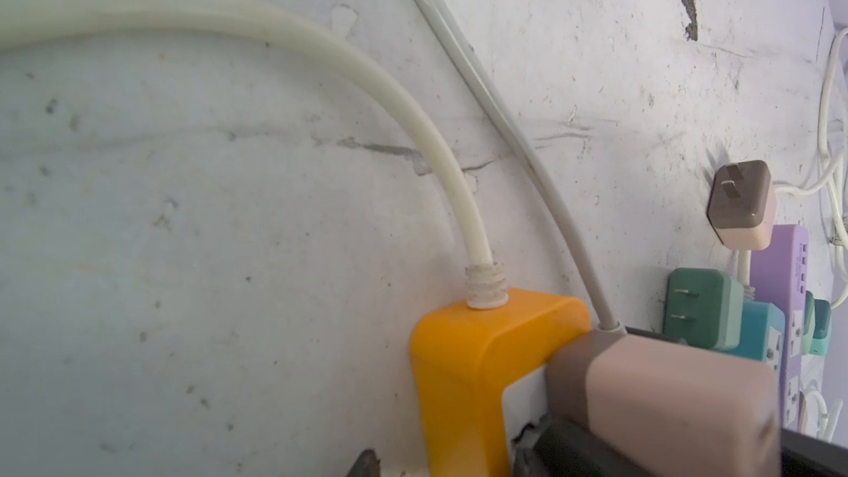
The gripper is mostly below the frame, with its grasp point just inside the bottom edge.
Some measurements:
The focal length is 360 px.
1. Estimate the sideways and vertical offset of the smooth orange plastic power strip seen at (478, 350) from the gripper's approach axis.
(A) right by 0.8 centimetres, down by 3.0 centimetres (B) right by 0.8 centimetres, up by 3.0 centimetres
B
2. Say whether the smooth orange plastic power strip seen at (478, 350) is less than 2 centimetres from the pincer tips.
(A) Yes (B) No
B
